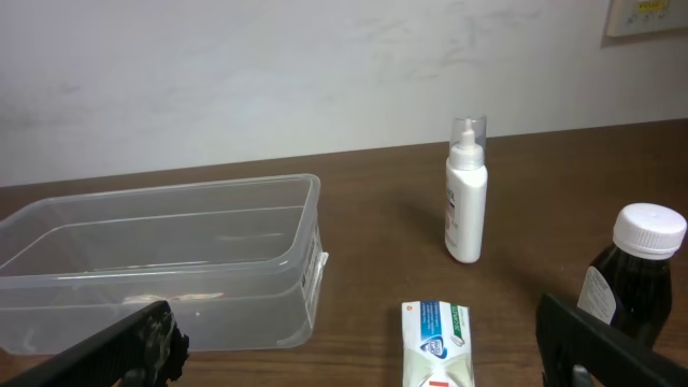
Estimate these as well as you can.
[request] How far ahead, along the approach direction, is the white cap seen at x=650, y=225 from the gripper fingers? A rough figure will do. Spell it out.
[reply] Ten centimetres
[request] how far sideways is the white cap seen at x=650, y=225 from the tool tip
A rough figure will do. Spell it out.
[reply] Right seventeen centimetres
[request] what's the forward distance to the dark bottle from the fingertips along the gripper's axis
A rough figure will do. Spell it out.
[reply] Ten centimetres
[request] Relative to my fingertips, how far to the side is the dark bottle? A rough figure will do. Spell it out.
[reply] Right seventeen centimetres
